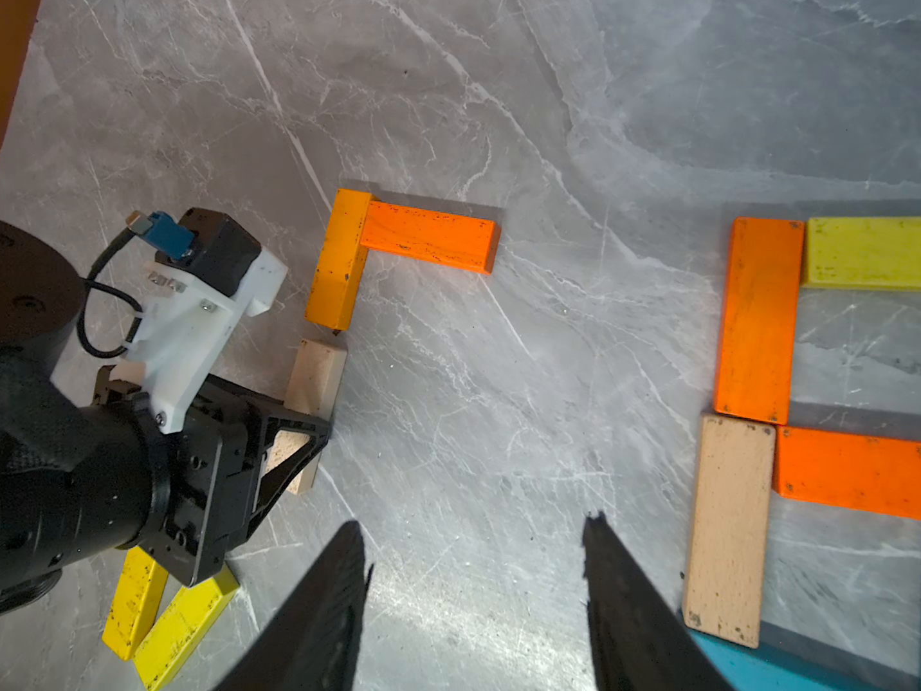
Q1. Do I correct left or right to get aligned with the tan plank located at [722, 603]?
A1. Pretty sure it's right.

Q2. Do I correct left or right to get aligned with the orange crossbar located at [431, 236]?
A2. Pretty sure it's left.

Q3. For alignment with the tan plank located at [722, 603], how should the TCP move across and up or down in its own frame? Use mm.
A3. Move 109 mm right and 112 mm down.

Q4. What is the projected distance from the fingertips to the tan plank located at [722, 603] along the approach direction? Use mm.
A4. Estimated 55 mm.

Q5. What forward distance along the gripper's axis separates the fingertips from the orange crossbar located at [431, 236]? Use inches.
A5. Still 8 in.

